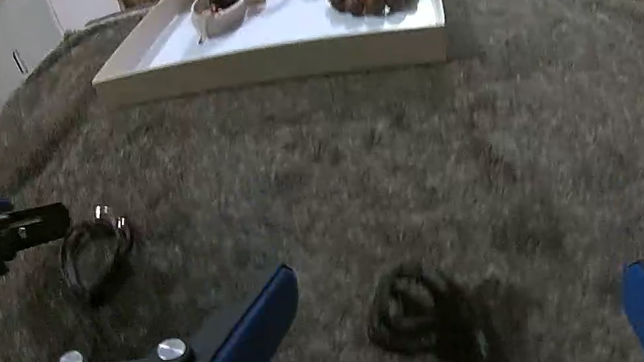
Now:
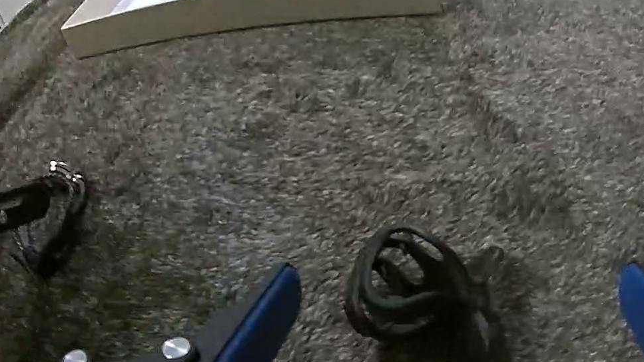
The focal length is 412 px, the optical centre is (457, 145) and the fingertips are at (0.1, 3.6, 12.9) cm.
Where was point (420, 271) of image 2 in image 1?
[430, 299]
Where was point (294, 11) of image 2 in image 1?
[311, 66]
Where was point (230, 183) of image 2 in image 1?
[264, 228]
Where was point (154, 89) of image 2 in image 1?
[186, 141]
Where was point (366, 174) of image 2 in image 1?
[383, 216]
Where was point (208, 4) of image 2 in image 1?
[231, 62]
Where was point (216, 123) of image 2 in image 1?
[247, 173]
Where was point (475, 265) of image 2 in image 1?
[478, 293]
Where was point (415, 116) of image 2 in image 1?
[425, 162]
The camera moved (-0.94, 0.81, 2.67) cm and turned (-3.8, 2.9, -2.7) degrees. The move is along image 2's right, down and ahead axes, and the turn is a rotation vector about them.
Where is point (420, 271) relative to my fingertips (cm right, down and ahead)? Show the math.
Same point in image 1: (430, 299)
Lens distortion: small
With the camera's turn undone = (430, 299) rotated by (3.8, -2.9, 2.7) degrees = (403, 267)
Shift in x = 403 - 420 = -17 px
Pixels from centre = 403 - 457 = -54 px
Depth = (focal length · move right - pixels from centre · move ahead) / shift = (412 · (-0.94) - (-54) · 2.67) / (-17) = (-387.28 - (-144.18)) / (-17) = -243.1 / (-17) = 14.3 cm
Right of the camera ≈ -1.3 cm
Down from the camera ≈ 4.6 cm
Offset = (right, down, depth) - fingertips = (-1.3, 4.6, 14.3) - (0.1, 3.6, 12.9) = (-1.4, 1.0, 1.4) cm
Between the fingers? maybe
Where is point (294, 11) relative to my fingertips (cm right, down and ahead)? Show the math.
Same point in image 1: (311, 66)
Lens distortion: too large to triangulate
Depth by eye ≈ 25.8 cm
Right of the camera ≈ -11.3 cm
Down from the camera ≈ -9.3 cm
Offset = (right, down, depth) - fingertips = (-11.3, -9.3, 25.8) - (0.1, 3.6, 12.9) = (-11.4, -12.9, 12.9) cm
Between the fingers? no
